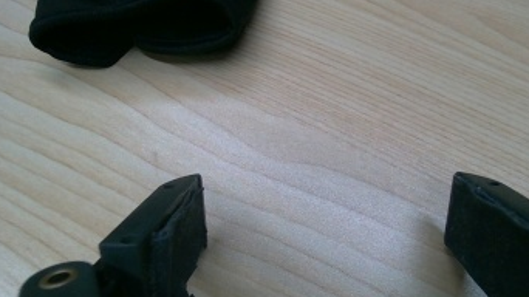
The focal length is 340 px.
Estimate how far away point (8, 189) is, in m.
0.114
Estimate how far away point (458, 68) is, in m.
0.144
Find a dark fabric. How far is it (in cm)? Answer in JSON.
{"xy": [95, 19], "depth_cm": 12.3}
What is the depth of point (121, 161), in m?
0.119
